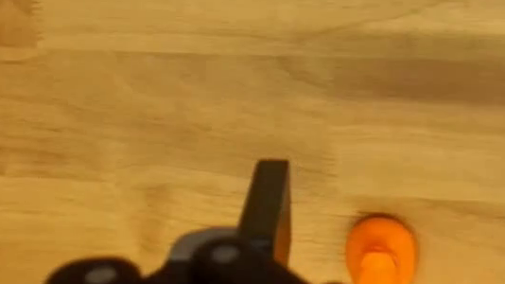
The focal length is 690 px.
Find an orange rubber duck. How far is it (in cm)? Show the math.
Pixel: (382, 248)
Edge pixels: (349, 233), (410, 282)
Apparent span = √((410 − 349)² + (282 − 233)²) = 78 px
Real span ≈ 4.1 cm
Depth = focal length × real span / apparent span = 690 × 4.1 / 78 = 36.3 cm
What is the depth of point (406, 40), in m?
0.342
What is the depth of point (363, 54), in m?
0.347
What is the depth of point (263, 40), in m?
0.352
